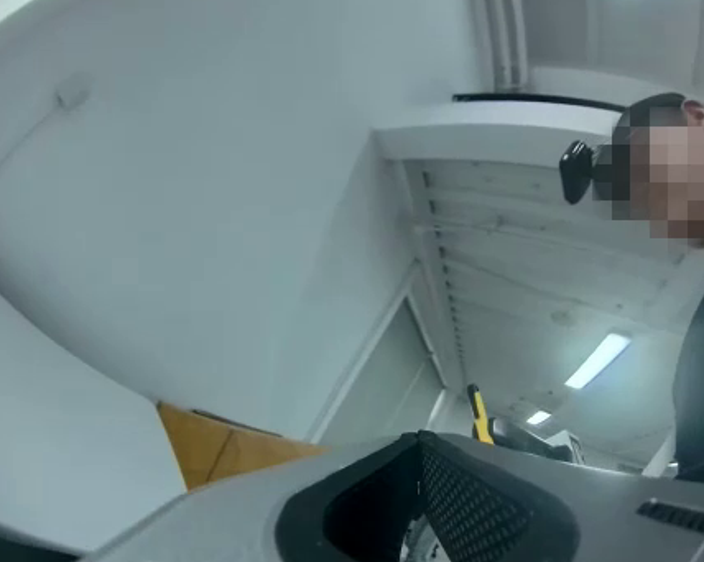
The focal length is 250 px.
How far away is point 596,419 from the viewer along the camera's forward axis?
257.5 cm

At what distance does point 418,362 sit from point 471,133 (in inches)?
118.17

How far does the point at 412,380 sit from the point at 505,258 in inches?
89.06

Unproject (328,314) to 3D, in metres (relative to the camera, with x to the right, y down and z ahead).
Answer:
(-0.152, 0.209, 1.559)

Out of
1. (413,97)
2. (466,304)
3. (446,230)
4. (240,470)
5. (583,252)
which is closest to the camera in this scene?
(240,470)

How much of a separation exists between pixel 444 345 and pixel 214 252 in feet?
10.543

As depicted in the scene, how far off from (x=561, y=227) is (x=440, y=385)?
403.9 cm

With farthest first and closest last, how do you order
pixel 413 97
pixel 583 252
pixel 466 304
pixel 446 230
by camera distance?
pixel 466 304 → pixel 446 230 → pixel 413 97 → pixel 583 252

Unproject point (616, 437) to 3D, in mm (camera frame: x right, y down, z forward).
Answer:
(5013, 3012, 2517)

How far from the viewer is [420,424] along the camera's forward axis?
4.095m

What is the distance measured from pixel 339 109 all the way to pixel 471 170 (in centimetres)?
90.9

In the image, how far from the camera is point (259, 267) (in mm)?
1166

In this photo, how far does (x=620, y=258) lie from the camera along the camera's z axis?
42.64 inches

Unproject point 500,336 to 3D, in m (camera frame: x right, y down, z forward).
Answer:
(1.864, 0.679, 2.703)

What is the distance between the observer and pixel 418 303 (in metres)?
2.656

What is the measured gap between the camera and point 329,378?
1.671m

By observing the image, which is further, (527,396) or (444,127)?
(527,396)

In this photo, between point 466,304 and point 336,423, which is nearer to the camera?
point 336,423

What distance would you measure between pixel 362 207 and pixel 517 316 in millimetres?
1976

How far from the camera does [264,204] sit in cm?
111.3

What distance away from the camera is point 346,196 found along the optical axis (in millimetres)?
1449

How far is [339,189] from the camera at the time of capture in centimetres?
140.3
